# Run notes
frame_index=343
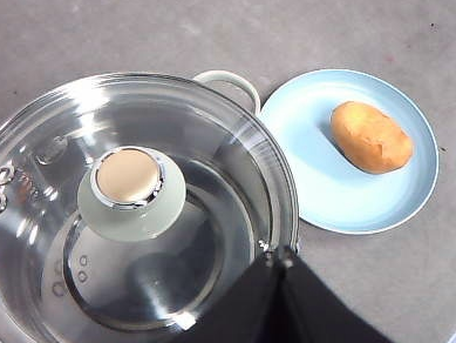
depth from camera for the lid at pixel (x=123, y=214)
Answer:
It's about 35.3 centimetres away.
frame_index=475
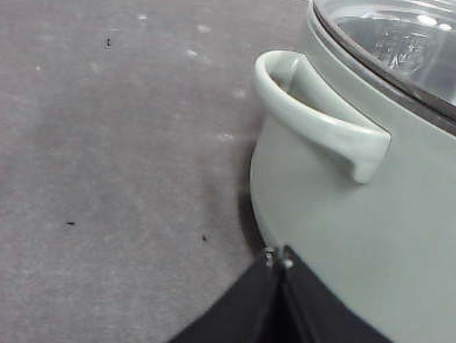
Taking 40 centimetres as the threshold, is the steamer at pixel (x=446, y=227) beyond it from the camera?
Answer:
no
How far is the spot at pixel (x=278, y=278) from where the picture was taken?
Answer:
Roughly 11.2 centimetres from the viewpoint.
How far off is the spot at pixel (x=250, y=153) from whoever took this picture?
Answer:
Maybe 39.9 centimetres.
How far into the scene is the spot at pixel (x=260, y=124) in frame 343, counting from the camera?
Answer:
The depth is 43.4 centimetres.
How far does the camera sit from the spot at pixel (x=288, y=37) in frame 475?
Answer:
Roughly 62.2 centimetres from the viewpoint.
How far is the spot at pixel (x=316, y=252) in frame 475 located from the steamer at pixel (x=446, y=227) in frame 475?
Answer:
7.0 centimetres
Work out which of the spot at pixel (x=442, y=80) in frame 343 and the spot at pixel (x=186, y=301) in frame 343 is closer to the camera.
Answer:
Looks like the spot at pixel (x=186, y=301) in frame 343.
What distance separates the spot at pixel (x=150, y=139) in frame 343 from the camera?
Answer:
Somewhere near 46.6 centimetres.
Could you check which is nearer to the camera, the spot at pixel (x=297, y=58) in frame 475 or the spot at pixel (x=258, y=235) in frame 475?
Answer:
It's the spot at pixel (x=297, y=58) in frame 475.
